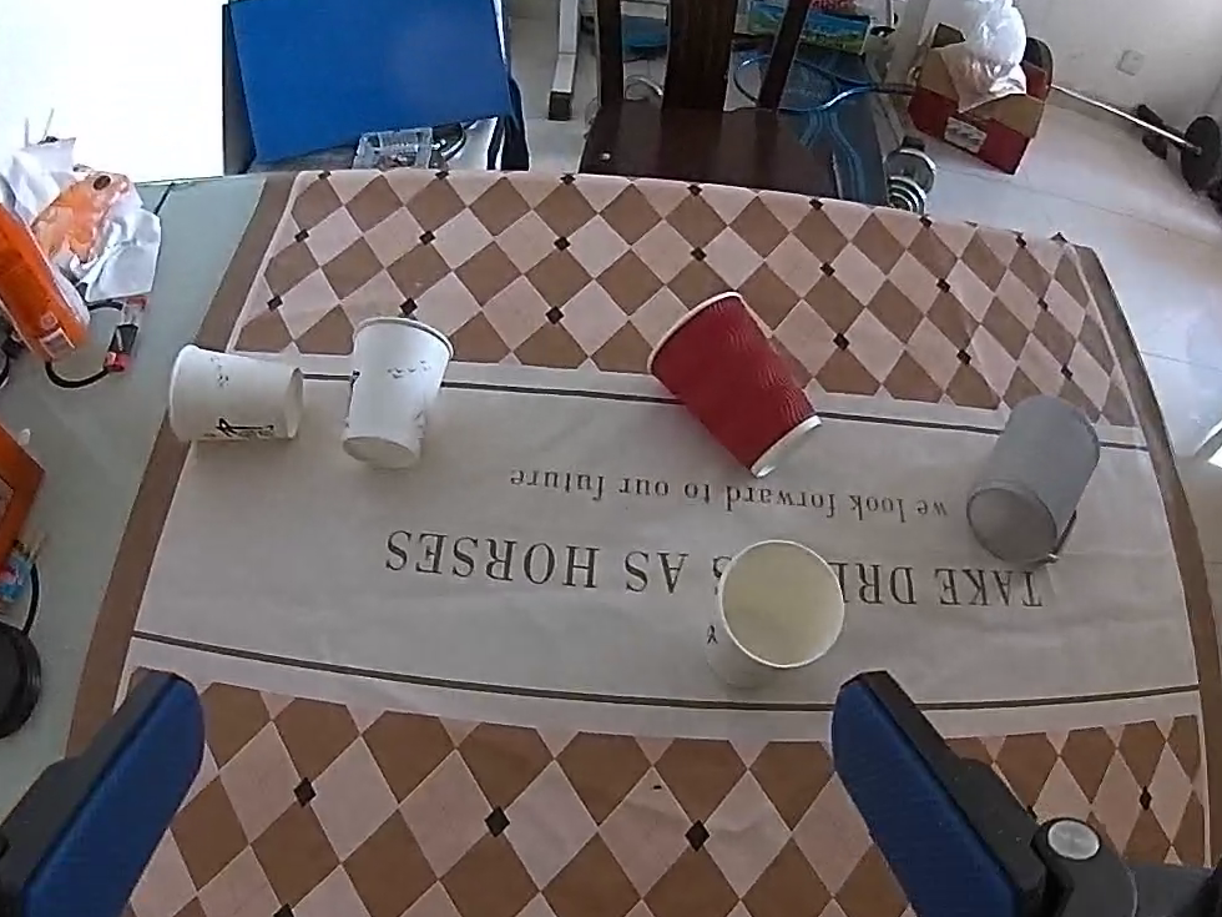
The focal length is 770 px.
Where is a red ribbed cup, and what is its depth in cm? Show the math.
Position in the image: (733, 382)
Edges: (682, 320), (796, 444)
Apparent size = sqrt((796 - 682)**2 + (444 - 320)**2) = 168 px
Real size ~ 11.5 cm
Depth = focal length * real size / apparent size = 770 * 11.5 / 168 = 52.7 cm
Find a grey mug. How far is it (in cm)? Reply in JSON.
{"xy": [1033, 463], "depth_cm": 45.0}
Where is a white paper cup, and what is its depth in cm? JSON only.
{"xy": [777, 615], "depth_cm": 45.0}
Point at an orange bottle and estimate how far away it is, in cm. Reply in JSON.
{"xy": [10, 263], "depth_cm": 52.1}
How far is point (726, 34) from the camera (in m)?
1.172
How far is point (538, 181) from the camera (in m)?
0.710
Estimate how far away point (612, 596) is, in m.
0.500
